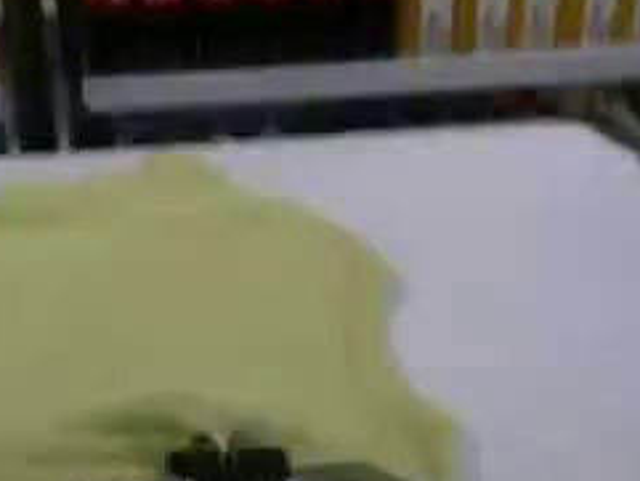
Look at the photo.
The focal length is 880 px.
Query: what depth is point (x=78, y=437) at
Measure in cm. No need to be exact. Answer in JSON.
Result: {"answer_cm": 36}
Query: Can you tell how far point (x=266, y=150) is from the camera, in cm? No need to be exact. Answer in JSON.
Result: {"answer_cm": 71}
Query: How far is it from point (x=33, y=107) over to point (x=349, y=280), in cm? No need to be exact. Answer in JSON.
Result: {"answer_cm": 71}
Query: which is deeper point (x=349, y=280) or point (x=33, y=107)
Answer in JSON.
Result: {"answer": "point (x=33, y=107)"}
Query: Please give distance of point (x=266, y=150) from point (x=527, y=267). Measure in cm. No need to be exact. Answer in JSON.
Result: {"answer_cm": 26}
Query: From the camera, how far is point (x=288, y=184), in cm? No need to be exact. Answer in JSON.
Result: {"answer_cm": 64}
Query: Next, the distance between point (x=78, y=437) and point (x=288, y=184). Measure in cm. No need to be exact. Answer in JSON.
Result: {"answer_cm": 32}
Query: Guess how far point (x=614, y=293) is from the lens. Measure in cm. No need to be exact. Answer in JSON.
Result: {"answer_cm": 50}
